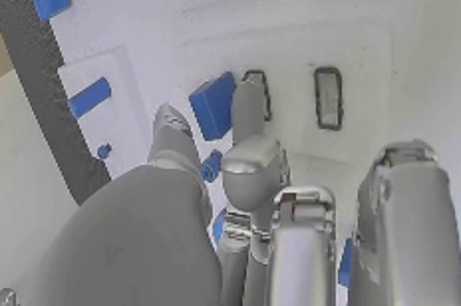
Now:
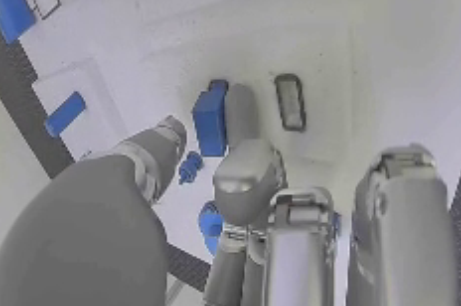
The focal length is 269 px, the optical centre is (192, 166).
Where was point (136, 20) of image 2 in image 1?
[176, 5]
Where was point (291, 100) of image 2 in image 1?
[329, 95]
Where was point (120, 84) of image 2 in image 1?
[150, 73]
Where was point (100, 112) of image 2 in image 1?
[125, 101]
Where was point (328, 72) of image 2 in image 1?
[369, 69]
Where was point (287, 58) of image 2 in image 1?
[328, 51]
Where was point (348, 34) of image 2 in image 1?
[390, 32]
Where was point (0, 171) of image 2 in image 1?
[13, 161]
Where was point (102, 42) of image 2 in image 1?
[137, 28]
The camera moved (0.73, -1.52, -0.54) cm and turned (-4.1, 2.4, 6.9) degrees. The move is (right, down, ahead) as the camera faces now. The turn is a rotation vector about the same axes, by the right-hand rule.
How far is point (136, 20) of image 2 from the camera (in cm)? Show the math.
Same point in image 1: (176, 5)
Lens distortion: too large to triangulate
Estimated depth ≈ 14.1 cm
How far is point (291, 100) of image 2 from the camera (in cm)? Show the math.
Same point in image 1: (329, 95)
Lens distortion: too large to triangulate
Estimated depth ≈ 10.9 cm
